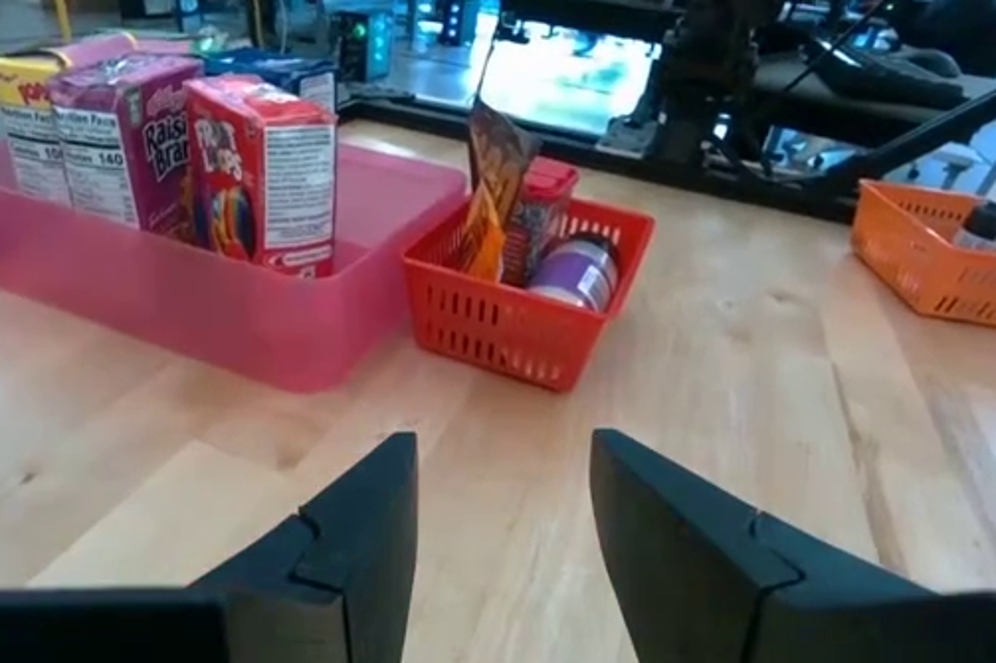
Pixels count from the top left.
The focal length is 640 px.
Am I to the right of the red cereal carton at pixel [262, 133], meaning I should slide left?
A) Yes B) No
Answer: A
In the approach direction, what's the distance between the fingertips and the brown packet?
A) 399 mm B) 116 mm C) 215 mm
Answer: C
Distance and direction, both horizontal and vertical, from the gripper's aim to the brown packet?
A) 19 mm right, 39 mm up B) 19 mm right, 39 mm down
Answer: A
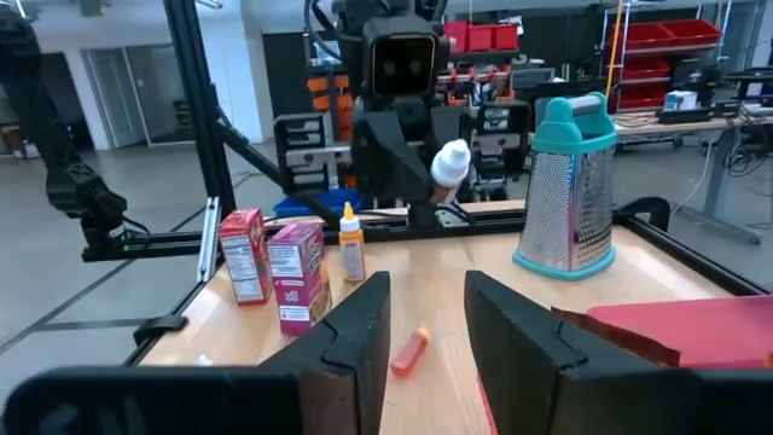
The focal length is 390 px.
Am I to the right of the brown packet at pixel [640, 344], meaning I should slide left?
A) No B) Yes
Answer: A
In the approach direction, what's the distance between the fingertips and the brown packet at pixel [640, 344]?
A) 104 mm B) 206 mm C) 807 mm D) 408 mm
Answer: A
